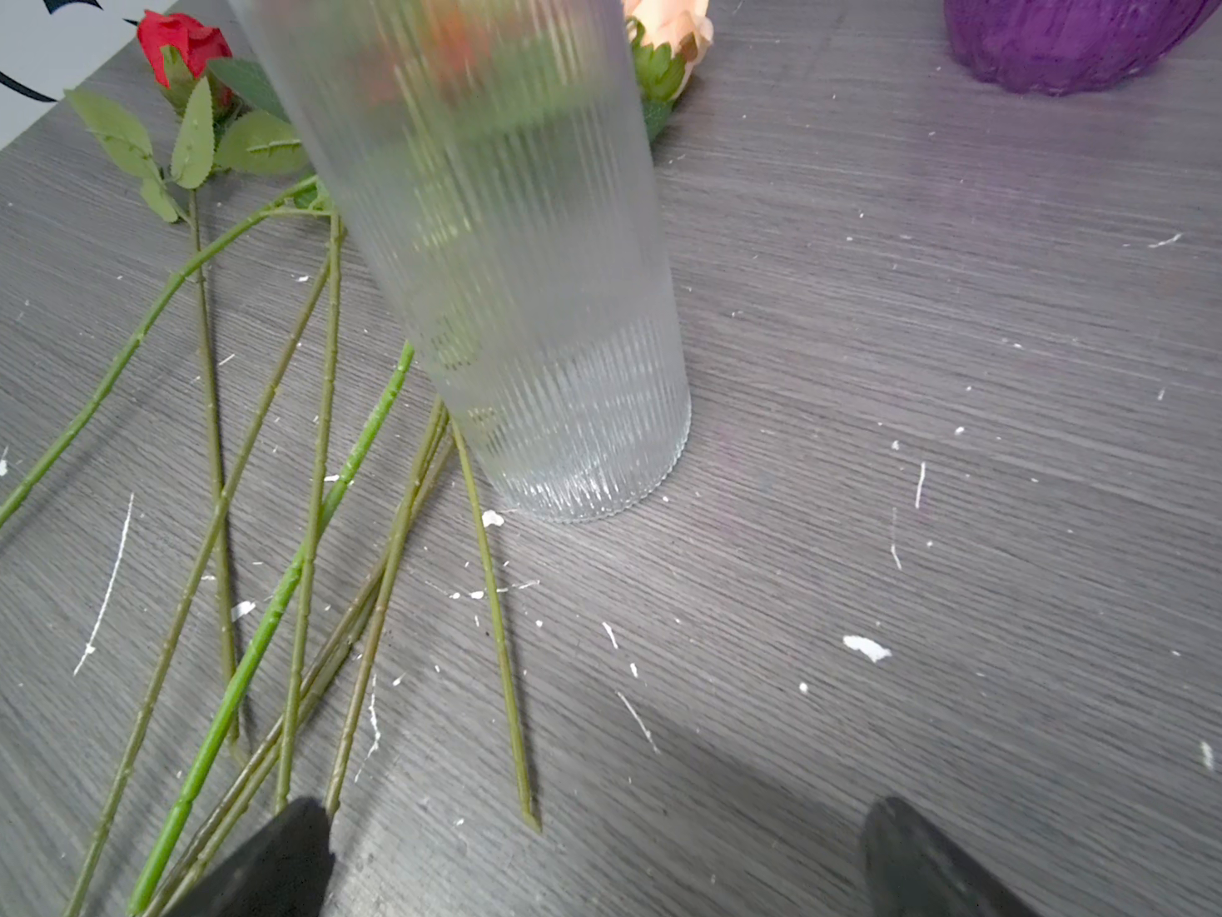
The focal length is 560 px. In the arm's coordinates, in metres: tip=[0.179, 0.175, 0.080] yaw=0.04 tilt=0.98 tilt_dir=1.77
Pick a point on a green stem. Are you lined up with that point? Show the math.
Green stem: at (499, 633)
Going straight down, the gripper lands at: (660, 827)
Offset right in the picture ≈ -0.052 m
Offset up in the picture ≈ 0.056 m
Picture right, in the arm's axes = (cos(yaw), sin(yaw)) = (cos(0.04), sin(0.04)) = (0.999, 0.040)
Picture up, in the arm's axes = (-sin(yaw), cos(yaw)) = (-0.040, 0.999)
Move = offset right · picture right + offset up · picture up = -0.052 · (0.999, 0.040) + 0.056 · (-0.040, 0.999) = (-0.054, 0.054) m
New position = tip + move = (0.179, 0.175) + (-0.054, 0.054) = (0.125, 0.229) m
Distance to move = √((-0.054)² + 0.054²) = 0.076 m
Lined up (within 0.02 m)? 0.076 ≥ 0.02, so no
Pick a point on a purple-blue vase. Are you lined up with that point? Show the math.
Purple-blue vase: at (1054, 47)
Going straight down, the gripper lands at: (660, 827)
Offset right in the picture ≈ 0.189 m
Offset up in the picture ≈ 0.274 m
Picture right, in the arm's axes = (cos(yaw), sin(yaw)) = (cos(0.04), sin(0.04)) = (0.999, 0.040)
Picture up, in the arm's axes = (-sin(yaw), cos(yaw)) = (-0.040, 0.999)
Move = offset right · picture right + offset up · picture up = 0.189 · (0.999, 0.040) + 0.274 · (-0.040, 0.999) = (0.178, 0.281) m
New position = tip + move = (0.179, 0.175) + (0.178, 0.281) = (0.357, 0.456) m
Distance to move = √(0.178² + 0.281²) = 0.333 m
Lined up (within 0.02 m)? 0.333 ≥ 0.02, so no
